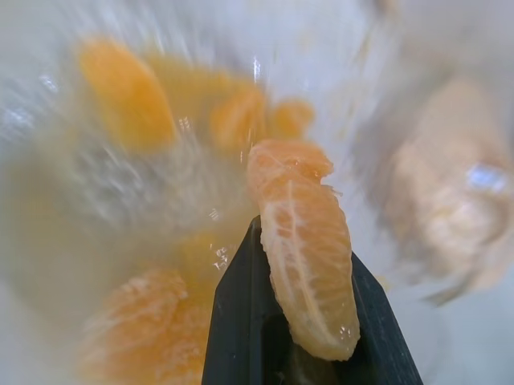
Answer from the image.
Q: Please work out how wide the orange segment at (306, 236) is. Answer in mm. Number only.
A: 18
Q: The orange segment at (306, 236) is how far from the camera? Answer in mm. Number only.
A: 63
